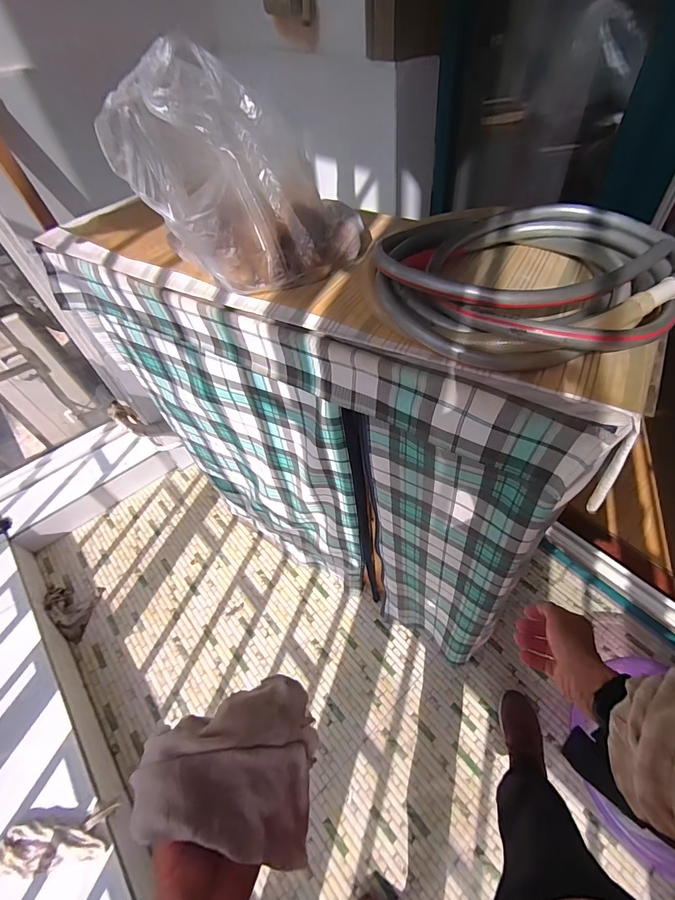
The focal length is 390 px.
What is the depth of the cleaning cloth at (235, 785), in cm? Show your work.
Opposite edges: (276, 674), (276, 870)
True span ~ 15.4 cm
Apparent span = 870 - 674 = 196 px
Distance = focal length * true span / apparent span = 390 * 15.4 / 196 = 30.6 cm
